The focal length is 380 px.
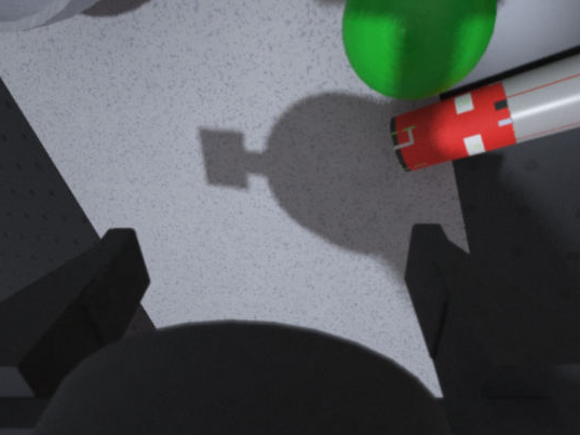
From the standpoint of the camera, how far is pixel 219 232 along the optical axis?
0.696 feet

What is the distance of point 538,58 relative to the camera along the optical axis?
0.12 metres

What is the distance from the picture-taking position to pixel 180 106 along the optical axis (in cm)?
17.9

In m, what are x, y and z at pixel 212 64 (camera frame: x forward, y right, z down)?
(0.163, -0.034, -0.066)

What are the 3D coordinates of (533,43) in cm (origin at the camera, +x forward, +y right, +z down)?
(11.9, 7.8, -5.6)

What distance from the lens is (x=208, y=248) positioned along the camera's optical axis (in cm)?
22.2

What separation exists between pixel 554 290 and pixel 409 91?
11.5cm

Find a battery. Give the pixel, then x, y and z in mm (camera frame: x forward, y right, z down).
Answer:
(524, 106), at (110, 70, -33)

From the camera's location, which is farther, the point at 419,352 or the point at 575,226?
the point at 419,352

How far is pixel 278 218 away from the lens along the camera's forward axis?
19.2 cm

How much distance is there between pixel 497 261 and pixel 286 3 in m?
0.14

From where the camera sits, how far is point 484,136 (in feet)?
0.39

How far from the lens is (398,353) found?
208 millimetres

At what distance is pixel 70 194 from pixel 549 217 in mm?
261

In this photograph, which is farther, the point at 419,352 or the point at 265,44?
the point at 419,352

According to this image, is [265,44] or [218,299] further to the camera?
[218,299]

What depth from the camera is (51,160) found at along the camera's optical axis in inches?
9.25

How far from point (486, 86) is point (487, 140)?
1.7cm

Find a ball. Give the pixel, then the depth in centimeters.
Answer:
(418, 21), 9.0 centimeters
